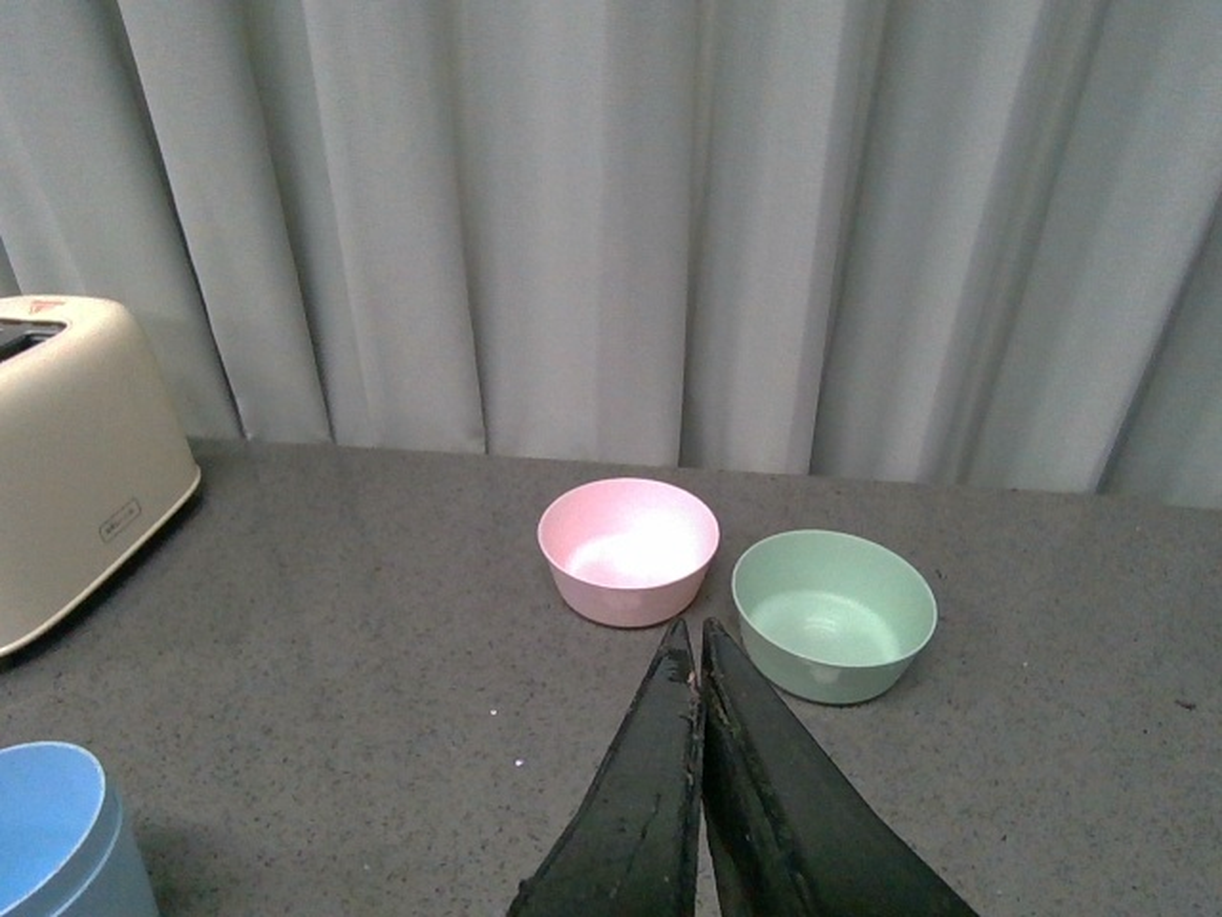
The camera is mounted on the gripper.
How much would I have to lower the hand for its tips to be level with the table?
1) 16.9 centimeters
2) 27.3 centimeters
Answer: 2
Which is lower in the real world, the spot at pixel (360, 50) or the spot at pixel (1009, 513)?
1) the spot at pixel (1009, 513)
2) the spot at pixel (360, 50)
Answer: 1
